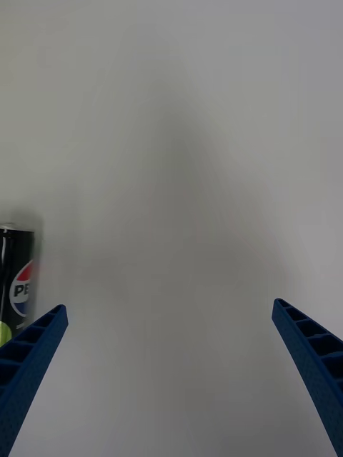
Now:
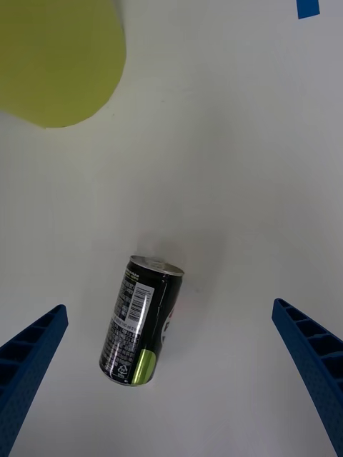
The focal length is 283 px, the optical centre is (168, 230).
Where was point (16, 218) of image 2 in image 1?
out of view
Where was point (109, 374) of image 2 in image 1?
out of view
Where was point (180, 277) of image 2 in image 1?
[29, 232]
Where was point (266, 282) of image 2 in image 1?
[131, 226]
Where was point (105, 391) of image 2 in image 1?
out of view
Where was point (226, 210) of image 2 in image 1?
[78, 162]
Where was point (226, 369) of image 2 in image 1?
[108, 329]
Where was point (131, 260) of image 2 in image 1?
out of view
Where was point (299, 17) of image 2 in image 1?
out of view
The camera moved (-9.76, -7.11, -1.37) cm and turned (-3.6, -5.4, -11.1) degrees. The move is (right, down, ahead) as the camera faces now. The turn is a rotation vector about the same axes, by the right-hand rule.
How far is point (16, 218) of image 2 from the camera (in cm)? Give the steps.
In image 1: out of view, so can't triangulate
Depth ≈ 31.7 cm
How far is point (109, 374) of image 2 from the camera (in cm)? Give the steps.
In image 1: out of view, so can't triangulate
Depth ≈ 23.5 cm
